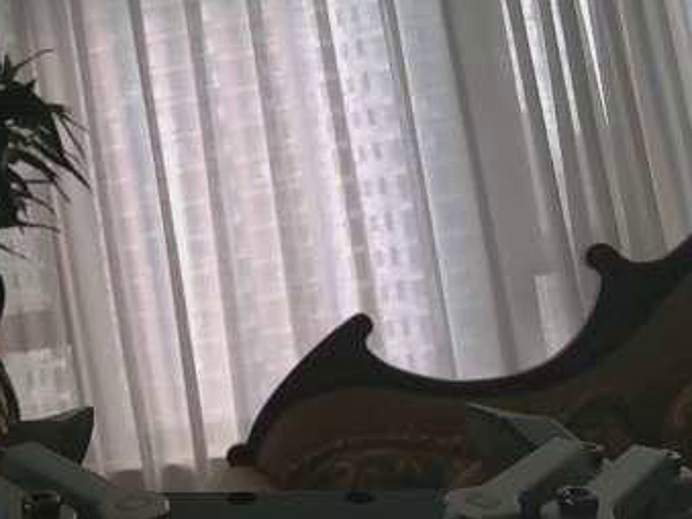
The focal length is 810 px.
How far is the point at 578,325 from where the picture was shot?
2399 mm

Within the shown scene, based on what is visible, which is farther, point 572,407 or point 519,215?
point 519,215

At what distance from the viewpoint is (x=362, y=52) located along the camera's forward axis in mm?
2405

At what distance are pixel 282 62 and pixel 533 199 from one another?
840mm

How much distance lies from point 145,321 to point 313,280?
0.525m

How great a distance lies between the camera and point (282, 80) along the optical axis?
240.4 cm

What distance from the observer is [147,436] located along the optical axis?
240.0 centimetres

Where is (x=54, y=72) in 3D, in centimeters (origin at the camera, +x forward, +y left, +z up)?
(241.2, 91.5, 58.9)

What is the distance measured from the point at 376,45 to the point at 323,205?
500 millimetres

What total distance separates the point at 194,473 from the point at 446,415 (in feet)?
3.133

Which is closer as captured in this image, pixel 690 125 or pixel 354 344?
pixel 354 344

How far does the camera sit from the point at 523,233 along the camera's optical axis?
2.408 metres

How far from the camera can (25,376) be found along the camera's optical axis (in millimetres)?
2401

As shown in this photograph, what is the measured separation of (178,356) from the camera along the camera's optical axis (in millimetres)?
2400

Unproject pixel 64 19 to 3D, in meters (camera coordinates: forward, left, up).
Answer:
(2.409, 0.883, 0.756)

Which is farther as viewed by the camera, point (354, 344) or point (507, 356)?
point (507, 356)

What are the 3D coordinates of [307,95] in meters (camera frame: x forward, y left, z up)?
(2.404, 0.120, 0.495)

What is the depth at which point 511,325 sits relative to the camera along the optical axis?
7.883 feet

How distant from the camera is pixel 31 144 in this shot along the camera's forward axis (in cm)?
191.1

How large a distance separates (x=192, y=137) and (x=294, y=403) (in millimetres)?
982

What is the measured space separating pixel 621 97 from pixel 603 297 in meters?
0.838
